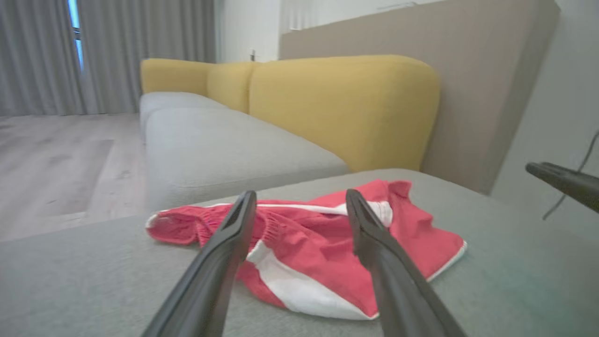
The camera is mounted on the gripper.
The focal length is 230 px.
> Estimate depth: the surface at (145, 243). Answer in a sentence.
The camera sees the surface at (145, 243) at a depth of 10.1 inches.
> what is distance between the surface at (403, 167) and the surface at (521, 46)
Answer in a sentence.
Going straight from the surface at (403, 167) to the surface at (521, 46) covers 18.9 inches.
> Give me the range from the camera to the surface at (403, 167). Answer in a sentence.
Measured from the camera, the surface at (403, 167) is 32.7 inches away.
> Has the surface at (197, 213) got more than 20 inches of space between it and the camera?
No.
> Could you estimate how far the surface at (111, 64) is from the camera? Answer in a sentence.
The distance between the lens and the surface at (111, 64) is 100.9 inches.
> What's the spatial distance between the surface at (138, 188) and the surface at (197, 213)? Answer in a sentence.
From the surface at (138, 188) to the surface at (197, 213) it is 43.8 inches.
> What's the z-distance of the surface at (138, 188) from the camera? Answer in a sentence.
From the look of it, the surface at (138, 188) is 43.9 inches from the camera.
> What's the distance from my viewpoint to the surface at (521, 46)? Answer in a sentence.
In this image, the depth of the surface at (521, 46) is roughly 24.6 inches.
